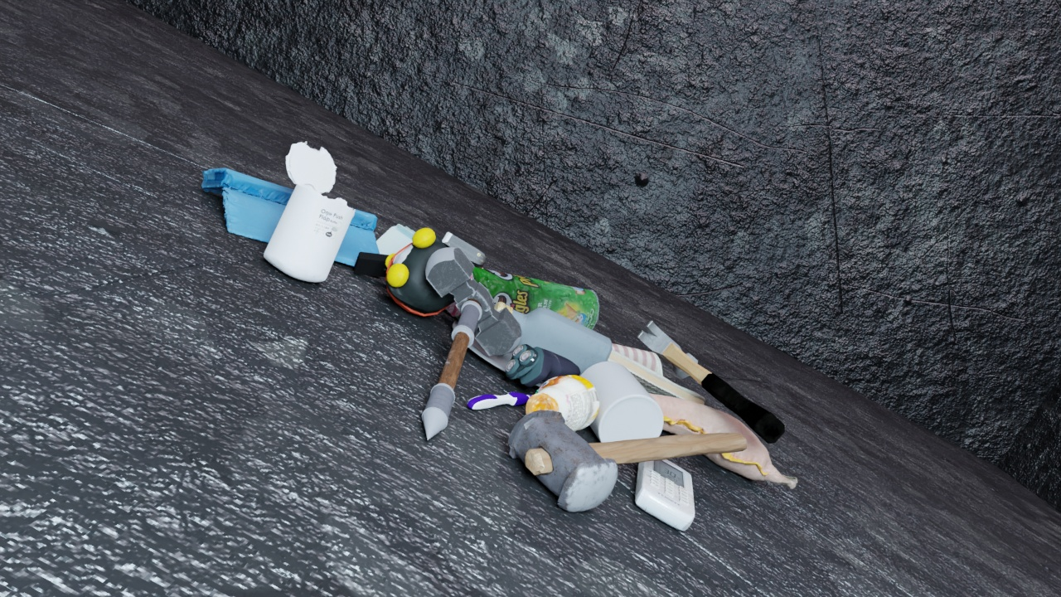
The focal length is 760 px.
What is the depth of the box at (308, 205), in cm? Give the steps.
Endpoints: (325, 148), (295, 279)
Real span: about 16.0 cm
Span in pixels = sqrt((325 - 295)^2 + (279 - 148)^2) = 134 px
Distance = focal length * real span / span in pixels = 760 * 16.0 / 134 = 90.7 cm
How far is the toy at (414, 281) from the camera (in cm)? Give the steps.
Endpoints: (424, 227), (424, 316)
Real span: about 11.6 cm
Span in pixels = 316 - 227 = 89 px
Distance = focal length * real span / span in pixels = 760 * 11.6 / 89 = 99.1 cm
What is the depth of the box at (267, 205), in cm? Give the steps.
Endpoints: (203, 189), (377, 244)
Real span: about 25.1 cm
Span in pixels = sqrt((377 - 203)^2 + (244 - 189)^2) = 182 px
Distance = focal length * real span / span in pixels = 760 * 25.1 / 182 = 104.8 cm
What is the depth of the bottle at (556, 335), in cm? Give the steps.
Endpoints: (513, 314), (610, 355)
Real span: about 13.8 cm
Span in pixels = sqrt((610 - 513)^2 + (355 - 314)^2) = 105 px
Distance = focal length * real span / span in pixels = 760 * 13.8 / 105 = 99.9 cm
